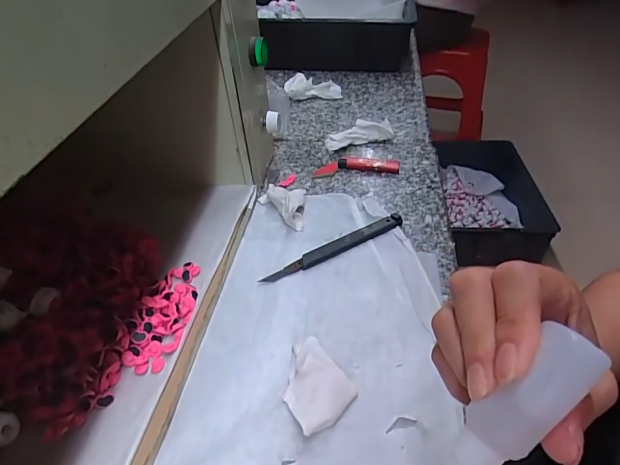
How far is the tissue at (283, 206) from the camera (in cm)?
46.7
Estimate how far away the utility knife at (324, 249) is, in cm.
42.3
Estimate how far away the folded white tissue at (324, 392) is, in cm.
31.5
